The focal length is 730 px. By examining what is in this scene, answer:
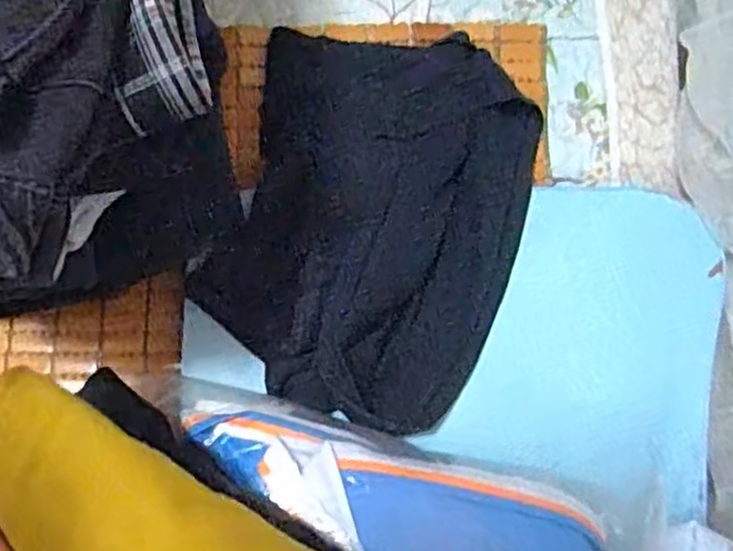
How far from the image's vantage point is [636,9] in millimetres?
606

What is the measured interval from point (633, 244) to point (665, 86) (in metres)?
0.152

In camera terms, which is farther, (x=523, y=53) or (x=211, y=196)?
(x=523, y=53)

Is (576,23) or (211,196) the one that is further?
(576,23)

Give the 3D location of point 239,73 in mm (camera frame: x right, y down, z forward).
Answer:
(-101, -161, 584)

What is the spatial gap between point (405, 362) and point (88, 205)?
9.45 inches

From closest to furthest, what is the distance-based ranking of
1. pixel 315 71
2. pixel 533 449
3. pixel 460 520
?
pixel 460 520 → pixel 533 449 → pixel 315 71

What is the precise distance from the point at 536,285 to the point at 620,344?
73 mm

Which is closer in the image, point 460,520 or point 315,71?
point 460,520

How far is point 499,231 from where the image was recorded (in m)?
0.541

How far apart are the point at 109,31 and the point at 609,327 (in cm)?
39.2

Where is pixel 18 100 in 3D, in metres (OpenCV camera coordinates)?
(-0.133, -0.067, 0.280)

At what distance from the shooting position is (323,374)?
503 mm

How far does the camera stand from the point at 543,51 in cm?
59.2

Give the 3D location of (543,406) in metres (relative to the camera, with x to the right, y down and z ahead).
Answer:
(0.125, 0.093, 0.518)

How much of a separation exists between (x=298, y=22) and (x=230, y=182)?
154mm

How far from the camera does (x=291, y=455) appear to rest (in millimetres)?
429

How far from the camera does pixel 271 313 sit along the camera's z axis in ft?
1.703

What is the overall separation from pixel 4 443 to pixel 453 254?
0.312 m

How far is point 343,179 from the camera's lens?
0.543 meters

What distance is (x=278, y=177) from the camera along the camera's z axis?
545 mm

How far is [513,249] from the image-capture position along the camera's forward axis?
54.0cm

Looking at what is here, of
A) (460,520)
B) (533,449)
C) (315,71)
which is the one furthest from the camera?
(315,71)
